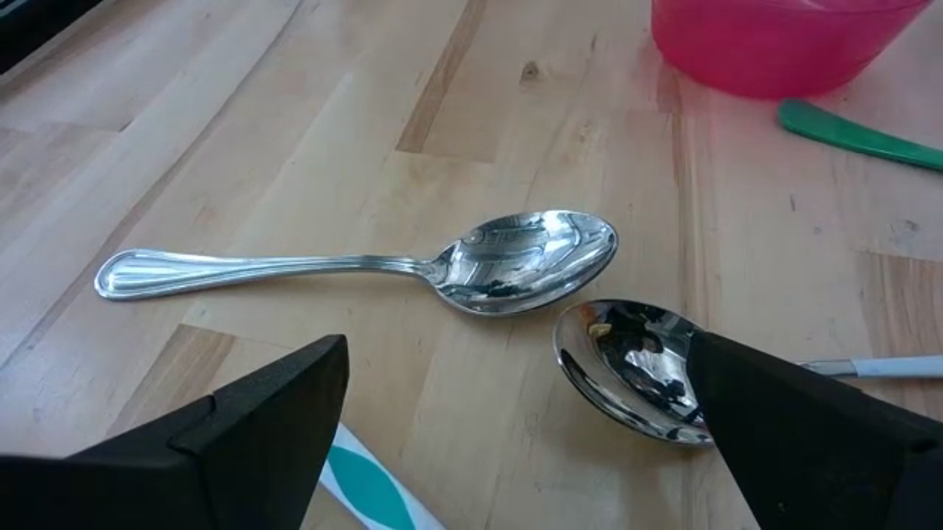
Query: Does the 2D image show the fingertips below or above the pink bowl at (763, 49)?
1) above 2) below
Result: 2)
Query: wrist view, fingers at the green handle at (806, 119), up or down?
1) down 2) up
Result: 2)
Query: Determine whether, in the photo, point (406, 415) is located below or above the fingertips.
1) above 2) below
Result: 2)
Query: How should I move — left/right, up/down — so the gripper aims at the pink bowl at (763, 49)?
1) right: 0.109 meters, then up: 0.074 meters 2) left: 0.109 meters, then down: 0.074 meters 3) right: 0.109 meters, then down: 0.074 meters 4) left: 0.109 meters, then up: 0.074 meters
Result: 1)
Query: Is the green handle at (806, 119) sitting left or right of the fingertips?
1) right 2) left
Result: 1)
